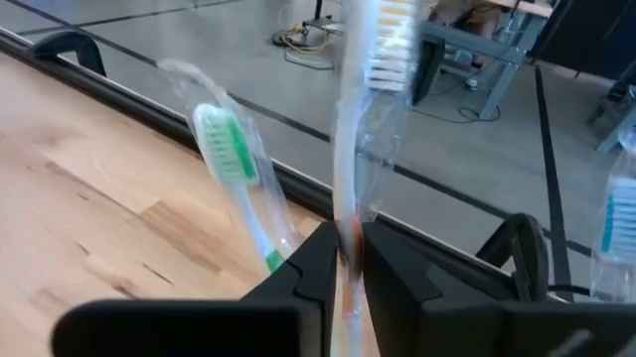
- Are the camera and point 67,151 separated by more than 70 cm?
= no
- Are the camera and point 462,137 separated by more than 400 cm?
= no
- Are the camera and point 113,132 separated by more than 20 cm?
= yes
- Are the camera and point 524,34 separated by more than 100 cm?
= yes
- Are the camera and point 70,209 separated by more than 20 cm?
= yes
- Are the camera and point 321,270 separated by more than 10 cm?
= no
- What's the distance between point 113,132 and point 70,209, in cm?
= 11.6
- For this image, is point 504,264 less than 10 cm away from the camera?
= no
